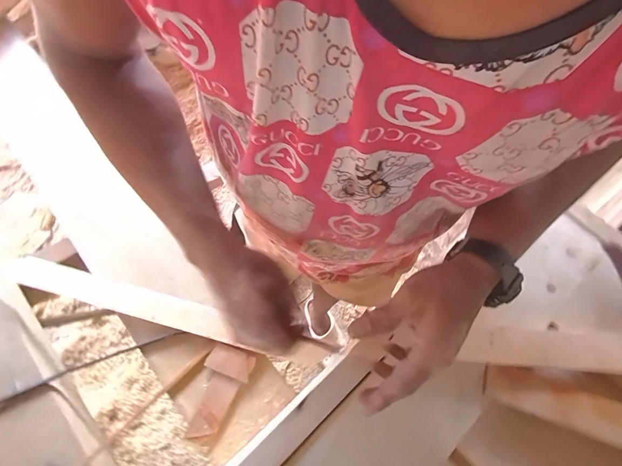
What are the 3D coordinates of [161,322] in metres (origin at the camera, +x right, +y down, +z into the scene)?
(-0.253, 0.151, 0.529)

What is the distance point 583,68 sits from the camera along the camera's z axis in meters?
0.144

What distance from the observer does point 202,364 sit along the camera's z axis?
51.4 centimetres

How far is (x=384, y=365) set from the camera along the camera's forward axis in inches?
13.41

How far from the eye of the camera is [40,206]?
164.9cm

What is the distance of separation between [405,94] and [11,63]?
1148 millimetres

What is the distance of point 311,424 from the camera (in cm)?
36.7

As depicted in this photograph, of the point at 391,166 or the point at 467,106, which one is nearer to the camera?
the point at 467,106

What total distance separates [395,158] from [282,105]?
9.2cm

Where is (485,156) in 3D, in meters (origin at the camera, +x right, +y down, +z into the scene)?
(0.115, -0.050, 0.205)

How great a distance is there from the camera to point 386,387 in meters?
0.288

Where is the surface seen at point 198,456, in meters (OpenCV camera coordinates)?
(-0.450, 0.892, 1.246)

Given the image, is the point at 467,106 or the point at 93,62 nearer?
the point at 467,106

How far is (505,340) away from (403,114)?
37.0 cm

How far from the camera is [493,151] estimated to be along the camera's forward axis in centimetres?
19.7

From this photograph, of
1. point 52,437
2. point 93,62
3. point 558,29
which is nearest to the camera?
point 558,29

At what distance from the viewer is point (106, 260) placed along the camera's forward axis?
1.876 feet

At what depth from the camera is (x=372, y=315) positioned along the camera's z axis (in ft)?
0.967

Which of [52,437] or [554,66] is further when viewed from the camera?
[52,437]

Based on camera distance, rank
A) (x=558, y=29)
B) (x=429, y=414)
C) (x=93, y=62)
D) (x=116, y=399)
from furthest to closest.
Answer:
1. (x=116, y=399)
2. (x=429, y=414)
3. (x=93, y=62)
4. (x=558, y=29)

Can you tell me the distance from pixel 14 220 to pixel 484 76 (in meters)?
2.175

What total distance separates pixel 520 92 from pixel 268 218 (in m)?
0.242

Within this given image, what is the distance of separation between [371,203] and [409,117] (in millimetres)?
89
